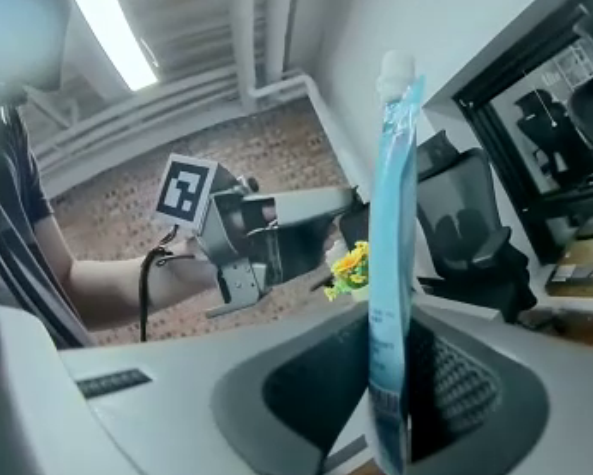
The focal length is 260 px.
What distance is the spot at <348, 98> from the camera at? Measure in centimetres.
199.6 centimetres
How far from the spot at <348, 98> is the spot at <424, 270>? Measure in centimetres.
169.3 centimetres
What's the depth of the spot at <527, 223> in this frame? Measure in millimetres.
1118 millimetres
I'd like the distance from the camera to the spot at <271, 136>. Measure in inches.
98.1 inches
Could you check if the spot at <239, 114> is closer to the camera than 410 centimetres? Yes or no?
yes
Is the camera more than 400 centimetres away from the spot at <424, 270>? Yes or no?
no
